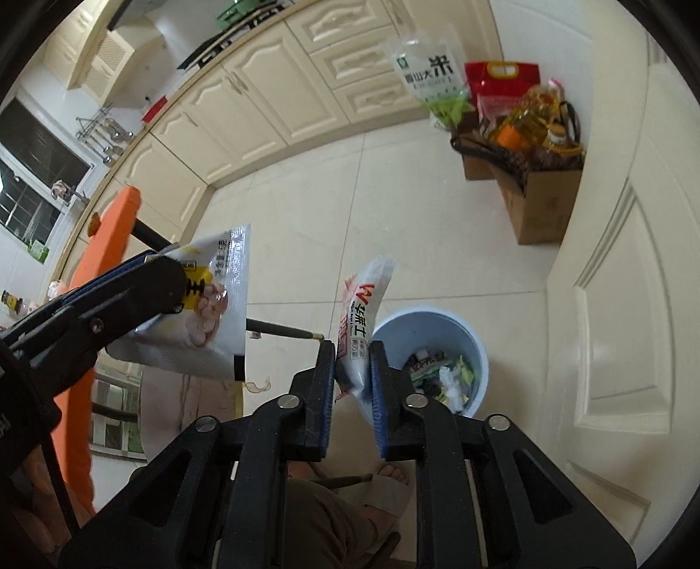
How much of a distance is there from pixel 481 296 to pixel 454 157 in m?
0.597

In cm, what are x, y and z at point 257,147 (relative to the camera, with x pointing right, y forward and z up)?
(-53.2, 140.6, 81.1)

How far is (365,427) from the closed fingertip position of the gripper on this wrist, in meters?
0.657

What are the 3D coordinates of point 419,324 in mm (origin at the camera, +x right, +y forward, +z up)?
(151, 541, -84)

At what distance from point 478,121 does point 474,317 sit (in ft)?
2.209

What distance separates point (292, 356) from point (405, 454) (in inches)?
34.17

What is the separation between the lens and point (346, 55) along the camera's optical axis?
854 mm

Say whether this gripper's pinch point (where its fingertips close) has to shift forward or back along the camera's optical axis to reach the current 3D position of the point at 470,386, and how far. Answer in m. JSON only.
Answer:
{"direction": "forward", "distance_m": 0.403}

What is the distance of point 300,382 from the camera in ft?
0.305

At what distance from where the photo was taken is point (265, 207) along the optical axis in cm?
136.4

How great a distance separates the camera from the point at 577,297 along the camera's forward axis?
360 mm

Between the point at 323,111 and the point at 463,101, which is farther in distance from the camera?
the point at 323,111

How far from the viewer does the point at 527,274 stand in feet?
2.128

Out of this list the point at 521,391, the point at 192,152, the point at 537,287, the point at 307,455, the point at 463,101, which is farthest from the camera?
the point at 192,152

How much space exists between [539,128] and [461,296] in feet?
1.691

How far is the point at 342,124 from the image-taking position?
1.215 m

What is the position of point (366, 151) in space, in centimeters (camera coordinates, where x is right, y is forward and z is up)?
(9.6, 119.2, 63.8)

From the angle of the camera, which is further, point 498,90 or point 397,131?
point 397,131

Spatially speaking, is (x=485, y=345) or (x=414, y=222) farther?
(x=414, y=222)

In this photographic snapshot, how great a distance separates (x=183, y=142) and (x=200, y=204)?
485mm

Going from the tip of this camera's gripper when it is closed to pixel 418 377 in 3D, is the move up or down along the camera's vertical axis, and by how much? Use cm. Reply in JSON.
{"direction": "down", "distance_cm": 19.2}

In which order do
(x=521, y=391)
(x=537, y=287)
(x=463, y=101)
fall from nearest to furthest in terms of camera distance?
1. (x=521, y=391)
2. (x=537, y=287)
3. (x=463, y=101)

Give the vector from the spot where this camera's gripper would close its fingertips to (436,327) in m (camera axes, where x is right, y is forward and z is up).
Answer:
(0.188, 0.412, -0.056)

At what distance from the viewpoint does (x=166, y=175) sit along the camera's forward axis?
1.410 meters

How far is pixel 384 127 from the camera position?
1.199 m

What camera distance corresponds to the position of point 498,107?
60.2cm

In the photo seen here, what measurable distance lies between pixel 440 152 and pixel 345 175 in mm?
440
